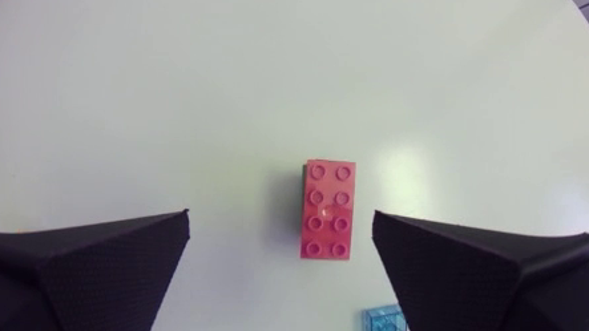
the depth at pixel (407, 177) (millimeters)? 254 millimeters.
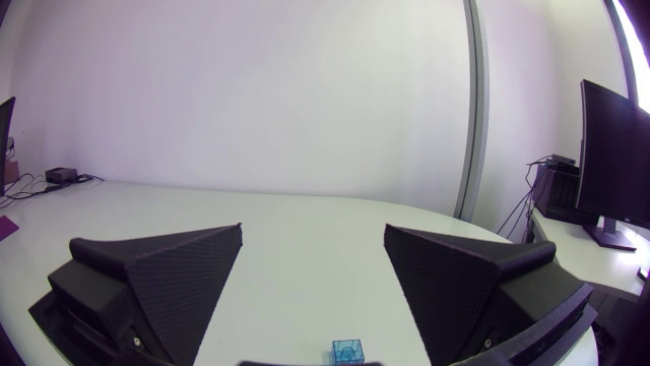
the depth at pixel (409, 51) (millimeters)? 725 millimeters.
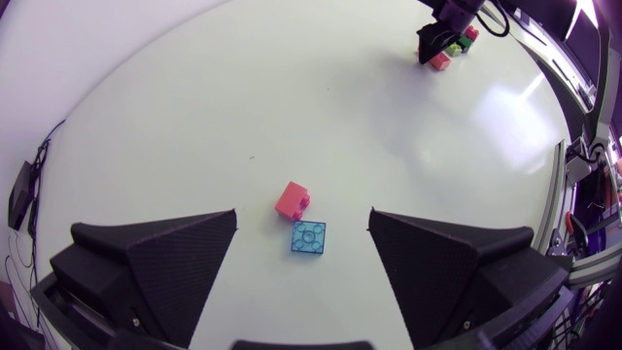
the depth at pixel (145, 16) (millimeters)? 366 millimeters.
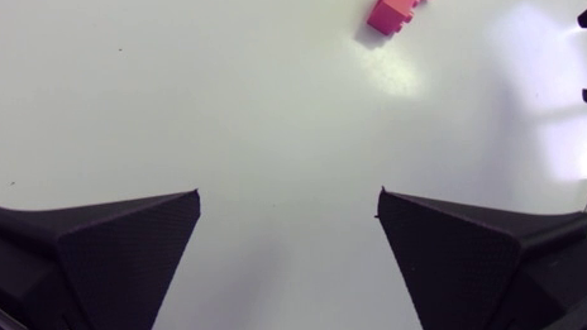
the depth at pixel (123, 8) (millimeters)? 160 millimeters.
